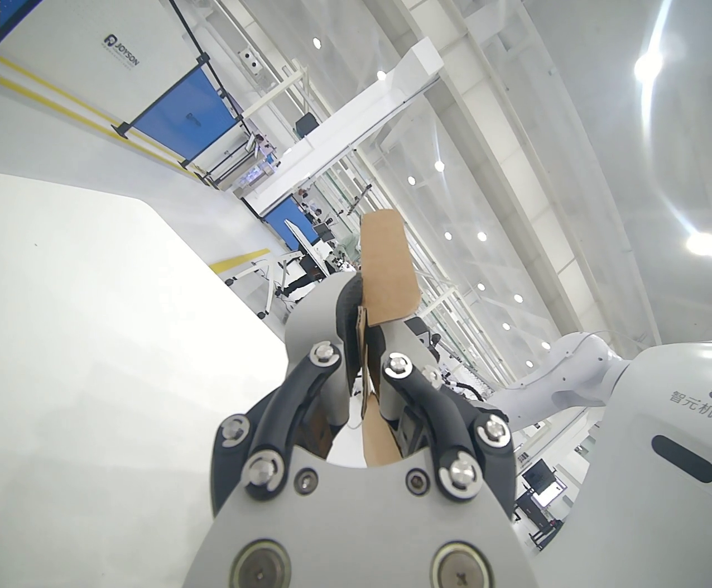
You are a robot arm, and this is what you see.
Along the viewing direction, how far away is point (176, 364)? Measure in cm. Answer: 32.9 cm
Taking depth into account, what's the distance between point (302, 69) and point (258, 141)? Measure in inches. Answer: 59.2 in
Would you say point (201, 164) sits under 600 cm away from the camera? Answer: Yes
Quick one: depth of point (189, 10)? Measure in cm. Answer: 390.5 cm
